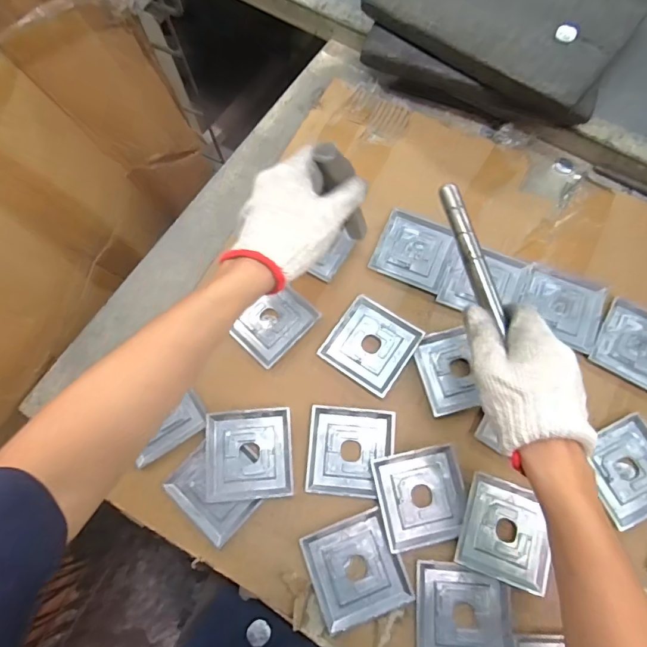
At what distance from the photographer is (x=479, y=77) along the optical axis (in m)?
0.542

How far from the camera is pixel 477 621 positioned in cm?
41.3

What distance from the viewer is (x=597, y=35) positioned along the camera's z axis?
53.6cm

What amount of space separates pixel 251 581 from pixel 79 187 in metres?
0.538

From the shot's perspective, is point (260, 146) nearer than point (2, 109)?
No

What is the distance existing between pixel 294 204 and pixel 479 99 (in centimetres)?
35.3

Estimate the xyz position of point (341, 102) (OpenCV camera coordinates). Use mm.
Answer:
(24, -306, 601)

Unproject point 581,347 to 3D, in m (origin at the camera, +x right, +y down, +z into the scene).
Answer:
(0.295, 0.027, 0.496)

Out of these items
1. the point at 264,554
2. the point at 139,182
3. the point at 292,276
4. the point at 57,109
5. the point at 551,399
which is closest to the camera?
the point at 551,399

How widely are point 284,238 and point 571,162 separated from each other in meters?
0.441

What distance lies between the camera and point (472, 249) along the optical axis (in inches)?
15.69

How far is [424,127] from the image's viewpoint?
59.4 cm

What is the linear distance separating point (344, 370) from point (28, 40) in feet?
1.672

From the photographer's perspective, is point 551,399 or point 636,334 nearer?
point 551,399

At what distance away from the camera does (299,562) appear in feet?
1.427

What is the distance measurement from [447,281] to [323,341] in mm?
167

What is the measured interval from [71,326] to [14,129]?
25.3 centimetres

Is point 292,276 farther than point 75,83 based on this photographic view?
No

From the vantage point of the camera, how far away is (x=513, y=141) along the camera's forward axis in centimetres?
57.9

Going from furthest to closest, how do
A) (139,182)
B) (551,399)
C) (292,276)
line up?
(139,182)
(292,276)
(551,399)

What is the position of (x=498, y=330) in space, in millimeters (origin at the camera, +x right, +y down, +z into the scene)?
(152, 6, 375)

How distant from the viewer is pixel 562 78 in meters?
0.507

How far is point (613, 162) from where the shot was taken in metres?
0.567
